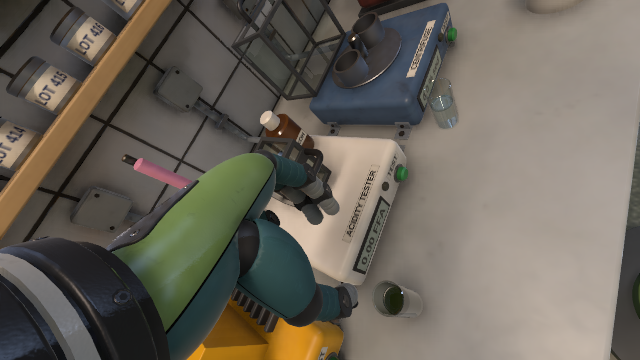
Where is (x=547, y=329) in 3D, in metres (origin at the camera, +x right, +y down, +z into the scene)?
(0.227, 0.149, 0.249)

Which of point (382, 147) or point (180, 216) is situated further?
point (382, 147)

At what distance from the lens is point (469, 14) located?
480 millimetres

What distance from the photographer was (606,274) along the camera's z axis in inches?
9.56

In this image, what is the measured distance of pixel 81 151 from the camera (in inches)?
18.15

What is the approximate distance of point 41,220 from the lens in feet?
1.440

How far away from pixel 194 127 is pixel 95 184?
8.71 inches

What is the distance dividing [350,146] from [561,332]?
1.056 ft

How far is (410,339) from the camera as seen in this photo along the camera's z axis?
12.21 inches

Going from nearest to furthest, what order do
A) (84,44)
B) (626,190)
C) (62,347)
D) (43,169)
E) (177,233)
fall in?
(62,347)
(177,233)
(626,190)
(43,169)
(84,44)

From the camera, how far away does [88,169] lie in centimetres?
47.2

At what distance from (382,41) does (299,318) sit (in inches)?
19.69

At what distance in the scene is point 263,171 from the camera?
0.401 feet

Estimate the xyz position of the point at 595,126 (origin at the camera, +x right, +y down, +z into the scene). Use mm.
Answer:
(327, -63, 297)

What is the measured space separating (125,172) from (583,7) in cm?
83.1

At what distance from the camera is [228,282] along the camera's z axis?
0.266ft

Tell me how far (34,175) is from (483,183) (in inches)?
22.39

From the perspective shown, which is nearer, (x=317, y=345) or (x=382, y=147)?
(x=317, y=345)

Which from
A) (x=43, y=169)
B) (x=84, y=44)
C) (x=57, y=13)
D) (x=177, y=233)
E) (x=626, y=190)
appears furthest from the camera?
(x=57, y=13)

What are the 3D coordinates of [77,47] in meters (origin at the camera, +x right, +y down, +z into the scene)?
(-0.343, -0.187, 0.354)

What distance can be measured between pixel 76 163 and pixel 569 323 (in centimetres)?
74.2

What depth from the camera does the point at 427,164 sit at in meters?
0.397

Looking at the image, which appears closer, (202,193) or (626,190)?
(202,193)
